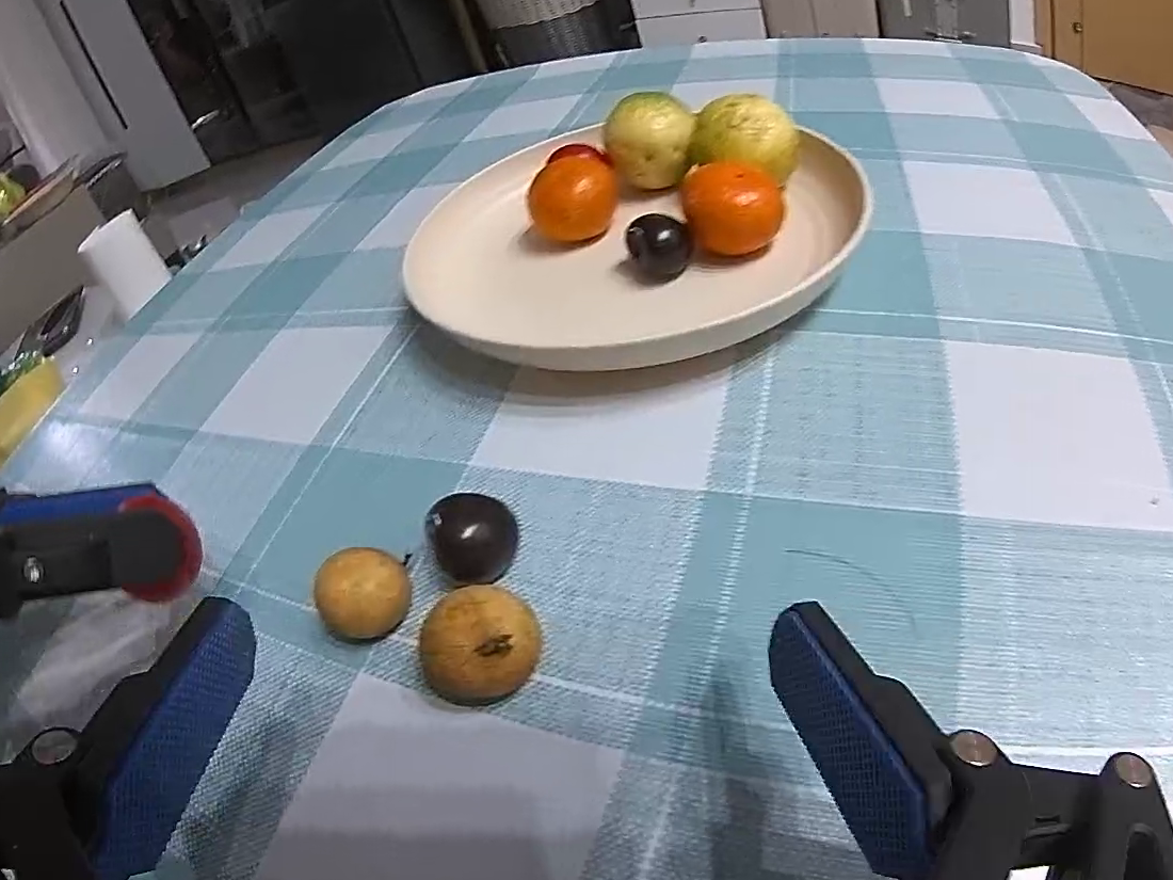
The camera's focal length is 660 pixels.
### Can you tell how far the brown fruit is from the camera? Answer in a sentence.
I'd say 0.162m.

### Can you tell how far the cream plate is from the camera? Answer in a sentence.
I'd say 0.272m.

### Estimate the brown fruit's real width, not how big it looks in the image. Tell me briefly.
About 0.027m across.

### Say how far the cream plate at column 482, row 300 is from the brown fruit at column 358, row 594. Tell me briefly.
Around 0.150m.

